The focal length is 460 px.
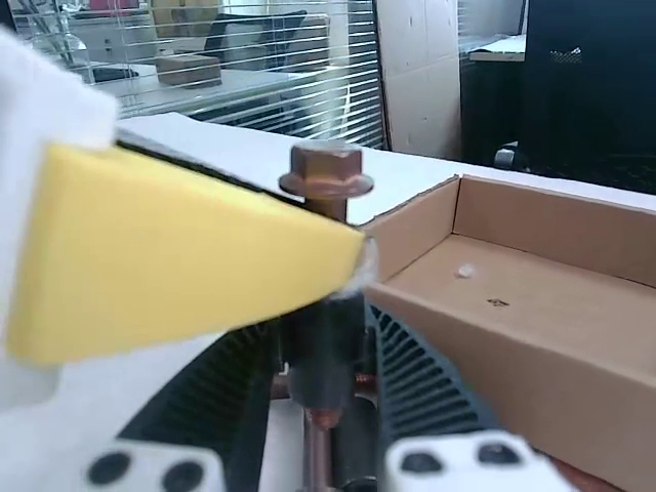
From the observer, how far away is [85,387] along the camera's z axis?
8.09 inches

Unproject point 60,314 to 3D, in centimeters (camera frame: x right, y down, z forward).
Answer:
(-3.7, 0.9, 6.1)

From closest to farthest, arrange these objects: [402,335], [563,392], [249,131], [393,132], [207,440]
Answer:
[207,440] → [402,335] → [563,392] → [249,131] → [393,132]

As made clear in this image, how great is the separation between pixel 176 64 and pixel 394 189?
2.367 feet

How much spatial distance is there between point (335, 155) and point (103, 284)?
58mm

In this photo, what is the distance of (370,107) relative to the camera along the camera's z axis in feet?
3.75

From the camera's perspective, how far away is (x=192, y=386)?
94 millimetres

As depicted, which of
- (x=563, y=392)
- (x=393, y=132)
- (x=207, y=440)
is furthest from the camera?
(x=393, y=132)

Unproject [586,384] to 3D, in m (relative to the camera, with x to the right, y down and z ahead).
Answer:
(0.077, 0.043, 0.144)

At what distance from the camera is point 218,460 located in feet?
0.25

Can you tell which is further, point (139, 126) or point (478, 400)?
point (139, 126)

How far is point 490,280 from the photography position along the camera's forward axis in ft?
0.87

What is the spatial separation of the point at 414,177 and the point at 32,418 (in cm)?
34.3

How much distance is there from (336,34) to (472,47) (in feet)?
1.81

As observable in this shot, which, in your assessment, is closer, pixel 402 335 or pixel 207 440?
pixel 207 440

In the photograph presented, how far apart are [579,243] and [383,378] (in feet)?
0.70

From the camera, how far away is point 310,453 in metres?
0.16

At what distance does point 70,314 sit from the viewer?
0.06 metres

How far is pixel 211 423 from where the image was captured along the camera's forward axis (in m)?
0.08

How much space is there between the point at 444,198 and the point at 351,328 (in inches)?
7.30

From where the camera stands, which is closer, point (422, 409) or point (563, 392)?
point (422, 409)

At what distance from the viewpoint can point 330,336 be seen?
0.385 ft

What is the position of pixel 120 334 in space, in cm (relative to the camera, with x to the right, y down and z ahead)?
(-3.2, 1.3, 6.8)
